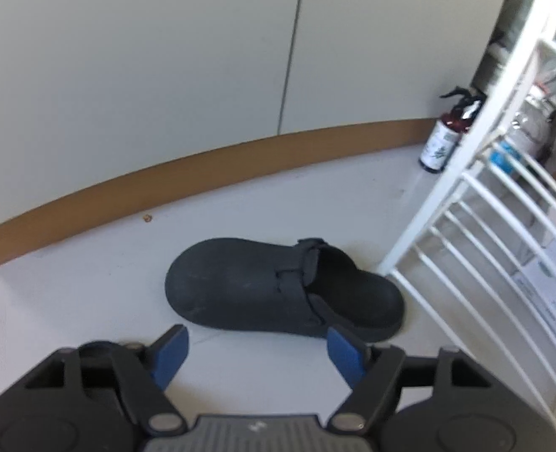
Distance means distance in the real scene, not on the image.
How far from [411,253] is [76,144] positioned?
491mm

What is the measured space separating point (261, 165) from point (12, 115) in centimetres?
36.3

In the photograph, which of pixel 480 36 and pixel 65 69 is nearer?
pixel 65 69

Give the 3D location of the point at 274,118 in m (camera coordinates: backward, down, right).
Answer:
(-0.413, -0.150, -0.004)

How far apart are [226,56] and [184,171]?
175 mm

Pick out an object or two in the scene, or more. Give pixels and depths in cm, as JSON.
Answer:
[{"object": "white rack", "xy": [483, 229], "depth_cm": 53.1}, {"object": "spray bottle", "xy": [445, 136], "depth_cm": 54.2}]

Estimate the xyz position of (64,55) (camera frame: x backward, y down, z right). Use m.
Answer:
(-0.209, -0.168, -0.195)

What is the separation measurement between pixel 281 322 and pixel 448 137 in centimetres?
49.3

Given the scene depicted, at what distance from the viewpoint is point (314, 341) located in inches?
14.07

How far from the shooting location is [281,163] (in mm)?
511

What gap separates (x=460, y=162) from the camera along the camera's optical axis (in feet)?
0.862

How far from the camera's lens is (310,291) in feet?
1.061

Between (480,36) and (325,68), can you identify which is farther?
(480,36)

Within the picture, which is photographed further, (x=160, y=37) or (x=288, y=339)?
(x=288, y=339)

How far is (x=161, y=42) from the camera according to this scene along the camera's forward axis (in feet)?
0.846

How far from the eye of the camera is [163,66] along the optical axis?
28.1cm

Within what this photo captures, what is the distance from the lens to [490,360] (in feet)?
1.193

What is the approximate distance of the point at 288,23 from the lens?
0.305m
